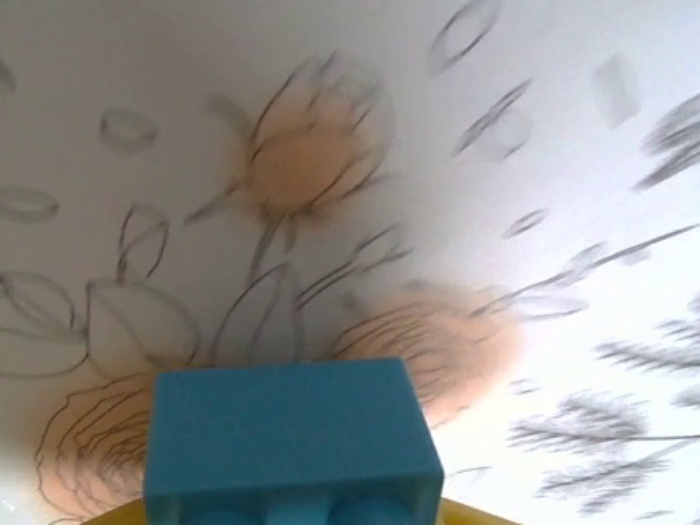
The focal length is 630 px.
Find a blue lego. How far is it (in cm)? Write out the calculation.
Position in the image: (292, 514)
Endpoints: (149, 521), (435, 521)
Apparent size = 435 - 149 = 286 px
True size ≈ 3.2 cm
Depth = focal length * true size / apparent size = 630 * 3.2 / 286 = 7.0 cm
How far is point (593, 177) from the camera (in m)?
0.08
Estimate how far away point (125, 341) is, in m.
0.09
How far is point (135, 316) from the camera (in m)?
0.09
